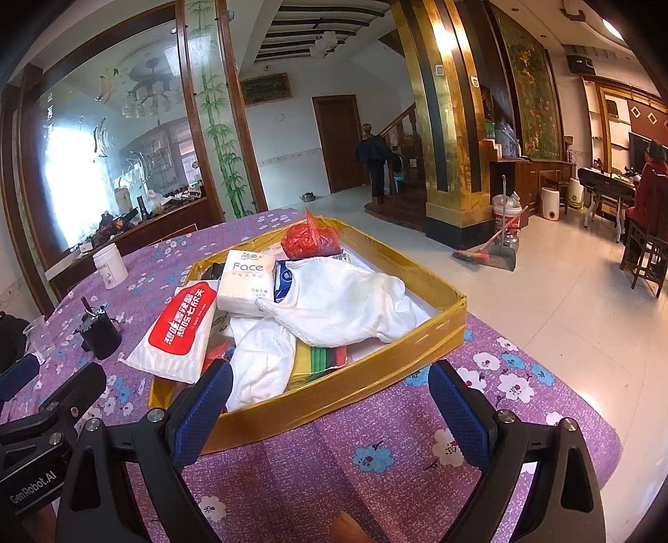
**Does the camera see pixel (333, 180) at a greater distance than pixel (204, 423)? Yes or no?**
Yes.

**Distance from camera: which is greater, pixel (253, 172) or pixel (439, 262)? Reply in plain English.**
Pixel (439, 262) is the more distant one.

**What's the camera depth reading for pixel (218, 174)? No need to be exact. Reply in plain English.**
About 1.3 m.

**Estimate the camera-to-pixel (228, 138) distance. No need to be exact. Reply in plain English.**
That's 1.2 m.

